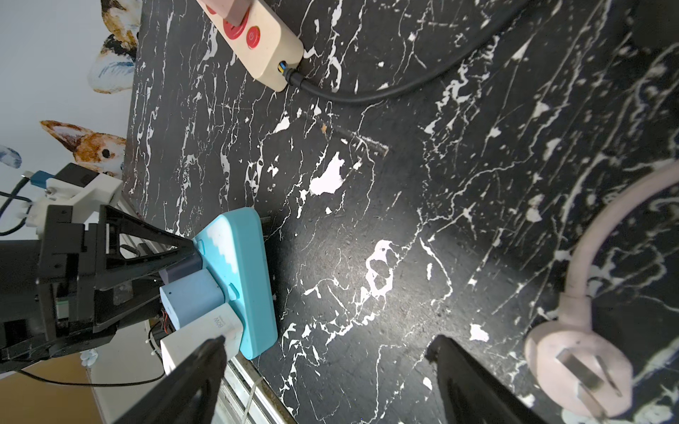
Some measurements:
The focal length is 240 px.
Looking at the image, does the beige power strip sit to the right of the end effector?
no
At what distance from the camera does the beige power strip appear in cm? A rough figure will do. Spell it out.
twenty centimetres
